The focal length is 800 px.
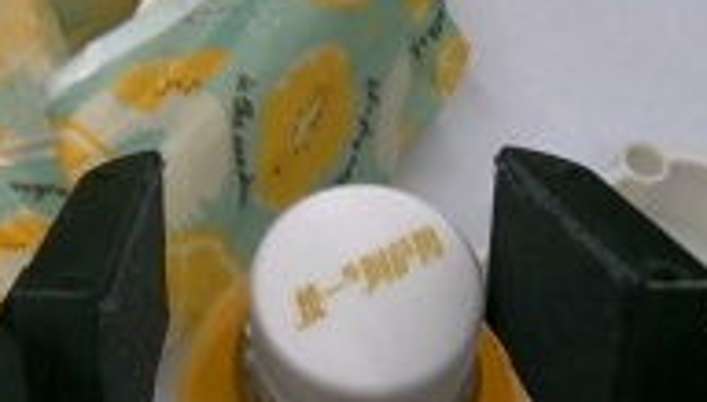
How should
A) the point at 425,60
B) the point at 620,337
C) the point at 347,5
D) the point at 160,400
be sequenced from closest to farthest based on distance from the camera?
1. the point at 620,337
2. the point at 347,5
3. the point at 160,400
4. the point at 425,60

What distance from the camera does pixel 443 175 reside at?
0.316 metres

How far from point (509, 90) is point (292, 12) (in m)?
0.156

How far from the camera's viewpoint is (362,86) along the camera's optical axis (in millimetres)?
231

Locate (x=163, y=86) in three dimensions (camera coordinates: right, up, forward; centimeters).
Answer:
(-4.8, 2.9, 19.6)

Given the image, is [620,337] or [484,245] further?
[484,245]

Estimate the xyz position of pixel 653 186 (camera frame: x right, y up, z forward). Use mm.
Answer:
(99, 5, 279)

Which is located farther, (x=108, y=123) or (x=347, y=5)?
(x=347, y=5)

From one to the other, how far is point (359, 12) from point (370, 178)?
0.056 m

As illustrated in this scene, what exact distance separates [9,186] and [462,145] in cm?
17.7

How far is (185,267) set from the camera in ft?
0.634

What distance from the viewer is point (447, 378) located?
0.293 ft

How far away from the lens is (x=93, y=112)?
193mm

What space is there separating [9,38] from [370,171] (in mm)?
116

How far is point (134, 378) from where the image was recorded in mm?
80

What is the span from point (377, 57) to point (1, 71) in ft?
0.359

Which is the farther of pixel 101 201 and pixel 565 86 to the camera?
pixel 565 86

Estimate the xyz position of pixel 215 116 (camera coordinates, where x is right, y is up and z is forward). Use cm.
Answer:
(-3.4, 2.1, 19.2)

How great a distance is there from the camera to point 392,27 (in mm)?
234

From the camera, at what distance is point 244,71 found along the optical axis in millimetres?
197

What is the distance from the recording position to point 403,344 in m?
0.088

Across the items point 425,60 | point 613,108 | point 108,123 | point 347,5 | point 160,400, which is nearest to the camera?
point 108,123
